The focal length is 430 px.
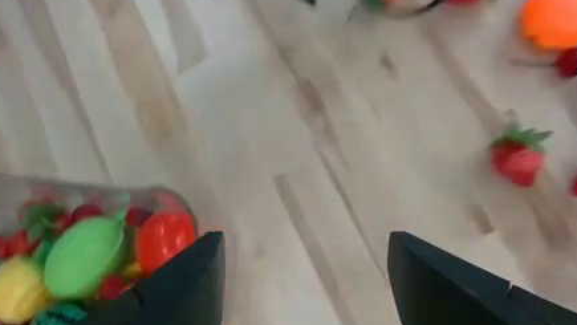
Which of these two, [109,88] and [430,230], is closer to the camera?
[430,230]

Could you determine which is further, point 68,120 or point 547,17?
point 68,120

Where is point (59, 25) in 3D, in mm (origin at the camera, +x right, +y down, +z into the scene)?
(-232, -138, 432)

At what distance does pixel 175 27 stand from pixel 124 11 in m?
0.061

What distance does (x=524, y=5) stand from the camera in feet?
1.065

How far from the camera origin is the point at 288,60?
0.376 metres

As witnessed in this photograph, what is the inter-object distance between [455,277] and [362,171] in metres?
0.268

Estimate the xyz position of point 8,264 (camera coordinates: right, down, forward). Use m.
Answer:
(-0.229, 0.083, 0.341)

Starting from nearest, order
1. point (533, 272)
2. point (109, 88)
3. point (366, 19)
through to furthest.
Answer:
1. point (533, 272)
2. point (366, 19)
3. point (109, 88)

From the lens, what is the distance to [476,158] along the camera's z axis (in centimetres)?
33.0

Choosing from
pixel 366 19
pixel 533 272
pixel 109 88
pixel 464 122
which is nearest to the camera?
pixel 533 272

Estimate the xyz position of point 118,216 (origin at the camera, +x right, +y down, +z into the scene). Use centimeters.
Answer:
(-14.4, 4.6, 36.0)

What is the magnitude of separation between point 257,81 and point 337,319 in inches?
8.10

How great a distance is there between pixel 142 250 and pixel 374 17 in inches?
10.44

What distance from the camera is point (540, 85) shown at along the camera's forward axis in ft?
1.089

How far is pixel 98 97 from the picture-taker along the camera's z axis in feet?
1.331

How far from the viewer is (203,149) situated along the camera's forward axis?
374 millimetres

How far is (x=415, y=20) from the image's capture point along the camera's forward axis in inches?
14.23

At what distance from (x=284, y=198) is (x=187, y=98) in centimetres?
12.7

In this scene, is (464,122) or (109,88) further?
(109,88)

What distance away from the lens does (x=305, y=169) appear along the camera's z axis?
0.353m

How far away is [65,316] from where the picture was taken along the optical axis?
30.8cm

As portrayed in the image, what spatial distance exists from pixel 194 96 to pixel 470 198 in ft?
0.799
